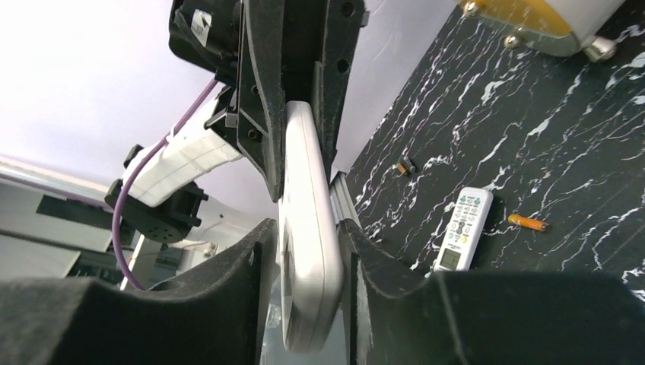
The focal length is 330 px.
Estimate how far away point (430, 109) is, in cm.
63.9
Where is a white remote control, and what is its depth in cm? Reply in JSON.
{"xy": [473, 203], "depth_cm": 44.1}
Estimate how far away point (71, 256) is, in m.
2.82
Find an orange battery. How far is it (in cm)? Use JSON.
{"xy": [516, 220], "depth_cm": 39.3}
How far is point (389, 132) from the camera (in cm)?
74.9
